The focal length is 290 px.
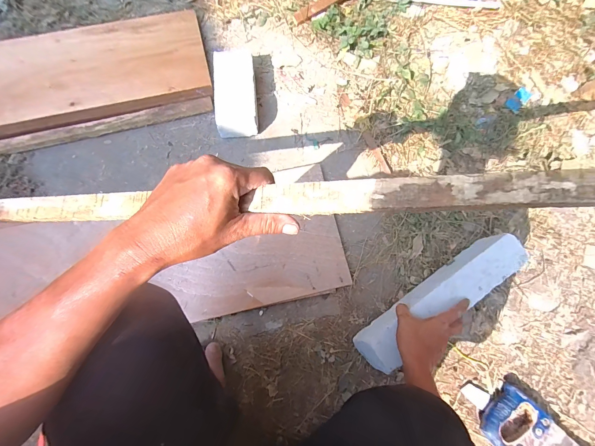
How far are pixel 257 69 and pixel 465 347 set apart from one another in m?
0.862

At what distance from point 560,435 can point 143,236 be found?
875 mm

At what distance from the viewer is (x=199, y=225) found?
0.780ft

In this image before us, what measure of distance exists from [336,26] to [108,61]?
0.618 meters

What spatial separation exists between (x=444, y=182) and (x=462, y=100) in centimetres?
69.9

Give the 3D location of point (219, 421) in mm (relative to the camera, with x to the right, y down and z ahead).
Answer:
(-128, 325, 471)

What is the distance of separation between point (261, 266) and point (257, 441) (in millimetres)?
343

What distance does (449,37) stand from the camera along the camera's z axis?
2.752ft

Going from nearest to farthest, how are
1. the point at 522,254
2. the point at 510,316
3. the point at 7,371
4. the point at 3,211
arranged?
the point at 7,371 → the point at 3,211 → the point at 522,254 → the point at 510,316

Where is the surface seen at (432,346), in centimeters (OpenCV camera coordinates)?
(22.5, 20.5, 47.7)

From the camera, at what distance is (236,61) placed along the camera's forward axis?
2.327 ft

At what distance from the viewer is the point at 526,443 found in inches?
22.83

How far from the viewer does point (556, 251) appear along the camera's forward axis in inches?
27.52

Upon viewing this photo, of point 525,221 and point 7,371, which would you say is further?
point 525,221

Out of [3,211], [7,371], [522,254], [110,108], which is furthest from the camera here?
[110,108]

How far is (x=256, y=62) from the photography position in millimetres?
792

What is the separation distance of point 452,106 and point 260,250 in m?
0.639

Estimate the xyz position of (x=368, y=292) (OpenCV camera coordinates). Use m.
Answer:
(0.159, 0.158, 0.649)

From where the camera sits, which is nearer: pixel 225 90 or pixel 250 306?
pixel 250 306

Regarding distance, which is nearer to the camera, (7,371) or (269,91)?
(7,371)

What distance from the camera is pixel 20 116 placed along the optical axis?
0.711 meters

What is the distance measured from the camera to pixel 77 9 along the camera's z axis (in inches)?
32.56

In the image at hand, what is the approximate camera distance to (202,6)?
840 millimetres
